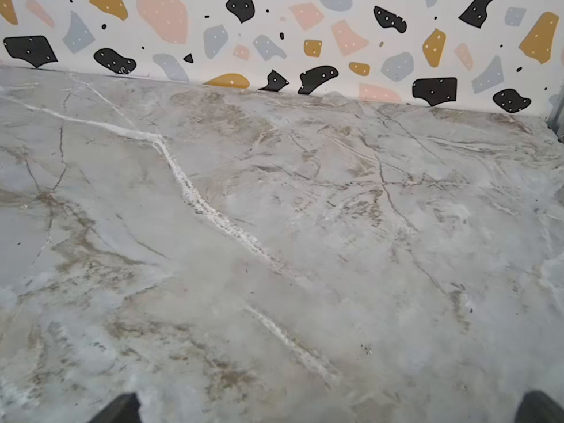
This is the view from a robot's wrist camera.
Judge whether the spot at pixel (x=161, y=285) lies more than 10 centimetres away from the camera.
Yes
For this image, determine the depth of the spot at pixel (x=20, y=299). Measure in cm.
24.6 centimetres
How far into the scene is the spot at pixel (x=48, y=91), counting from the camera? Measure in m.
0.436 metres
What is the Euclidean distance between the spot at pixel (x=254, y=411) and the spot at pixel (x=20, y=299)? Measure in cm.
15.0 centimetres
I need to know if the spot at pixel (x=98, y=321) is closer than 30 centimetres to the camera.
Yes
